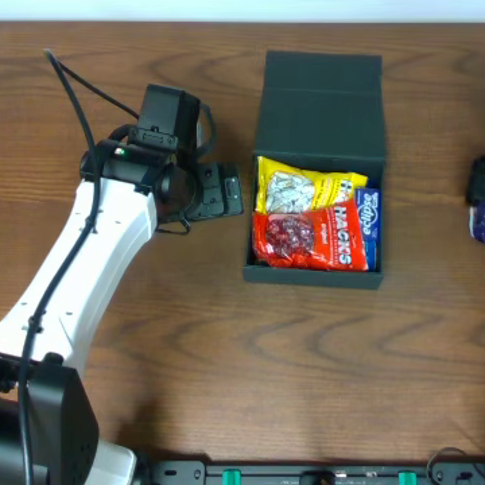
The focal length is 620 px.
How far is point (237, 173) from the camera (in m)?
0.76
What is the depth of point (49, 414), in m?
0.41
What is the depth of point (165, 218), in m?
0.74
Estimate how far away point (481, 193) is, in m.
0.84
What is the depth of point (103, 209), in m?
0.52
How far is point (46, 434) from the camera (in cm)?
42.2
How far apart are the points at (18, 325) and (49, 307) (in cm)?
2.4
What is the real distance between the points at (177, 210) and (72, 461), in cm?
30.7
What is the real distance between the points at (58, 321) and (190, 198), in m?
0.27
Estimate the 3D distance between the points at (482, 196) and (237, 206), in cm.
33.8
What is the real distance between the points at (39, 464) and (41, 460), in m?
0.004
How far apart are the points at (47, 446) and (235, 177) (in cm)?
40.9
